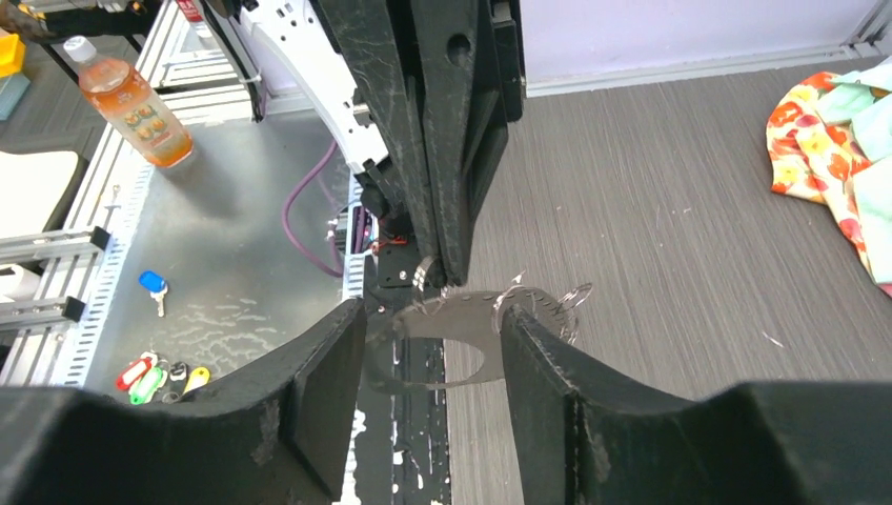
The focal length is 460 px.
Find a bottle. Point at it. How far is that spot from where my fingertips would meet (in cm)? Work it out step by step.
Where the fingertips would meet: at (431, 313), depth ≈ 14.9 cm
Bottle: at (116, 89), depth ≈ 62.2 cm
Forward = object depth − fingertip depth = 62.2 − 14.9 = 47.3 cm
Right of the fingertips ≈ -44.6 cm
Down from the fingertips ≈ -25.1 cm
Distance = √(forward² + right² + down²) = √(47.3² + (-44.6)² + (-25.1)²) = 69.7 cm
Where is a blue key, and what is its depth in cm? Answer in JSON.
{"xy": [153, 281], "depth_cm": 63.1}
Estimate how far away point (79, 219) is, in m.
0.715
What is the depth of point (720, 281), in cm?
54.7
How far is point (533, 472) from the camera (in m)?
0.097
